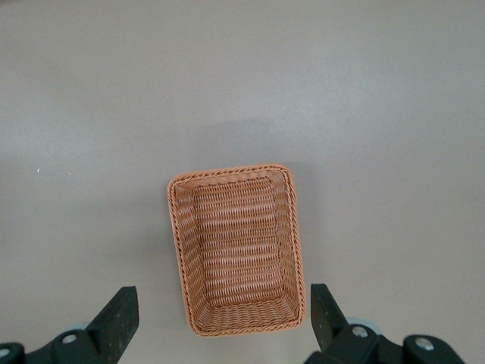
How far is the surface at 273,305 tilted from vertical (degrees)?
17 deg.
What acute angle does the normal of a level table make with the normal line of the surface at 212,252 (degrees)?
1 deg.
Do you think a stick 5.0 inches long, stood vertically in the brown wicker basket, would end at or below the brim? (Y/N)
N.
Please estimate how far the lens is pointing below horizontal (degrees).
83 deg.
